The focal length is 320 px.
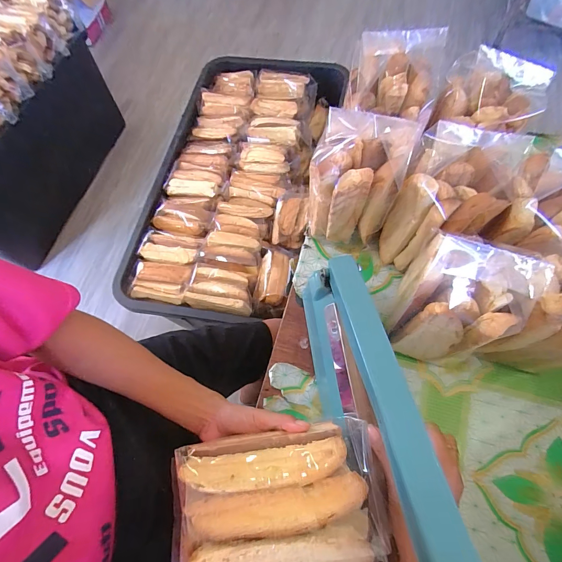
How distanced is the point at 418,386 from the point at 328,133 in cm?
34.3

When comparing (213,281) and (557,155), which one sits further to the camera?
(213,281)

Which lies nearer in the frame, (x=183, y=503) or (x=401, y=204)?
(x=183, y=503)

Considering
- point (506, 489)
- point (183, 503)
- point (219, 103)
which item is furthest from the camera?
point (219, 103)

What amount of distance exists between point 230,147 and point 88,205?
2.908 feet

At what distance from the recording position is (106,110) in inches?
56.93

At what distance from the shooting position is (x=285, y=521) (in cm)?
22.7

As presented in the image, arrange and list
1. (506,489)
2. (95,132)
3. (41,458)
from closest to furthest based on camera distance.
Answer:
(41,458)
(506,489)
(95,132)

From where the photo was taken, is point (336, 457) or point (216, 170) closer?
point (336, 457)

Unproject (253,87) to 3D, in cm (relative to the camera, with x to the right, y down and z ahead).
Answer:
(-8.1, -60.8, 109.9)

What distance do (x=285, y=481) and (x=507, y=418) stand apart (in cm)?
32.1

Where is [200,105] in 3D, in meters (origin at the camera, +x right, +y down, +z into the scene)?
(-0.248, -0.548, 1.096)

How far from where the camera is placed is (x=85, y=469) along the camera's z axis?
0.291m

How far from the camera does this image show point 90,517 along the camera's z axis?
0.262m

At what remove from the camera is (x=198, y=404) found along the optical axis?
356 mm

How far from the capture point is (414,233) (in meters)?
0.415

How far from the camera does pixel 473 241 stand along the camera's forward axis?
0.286m

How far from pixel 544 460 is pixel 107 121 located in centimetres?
174.5

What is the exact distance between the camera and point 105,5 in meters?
2.211

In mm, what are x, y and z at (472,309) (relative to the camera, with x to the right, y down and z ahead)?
(200, 30, 315)

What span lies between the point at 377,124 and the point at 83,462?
0.459 meters

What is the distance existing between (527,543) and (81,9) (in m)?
2.519

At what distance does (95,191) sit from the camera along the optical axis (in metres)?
1.566
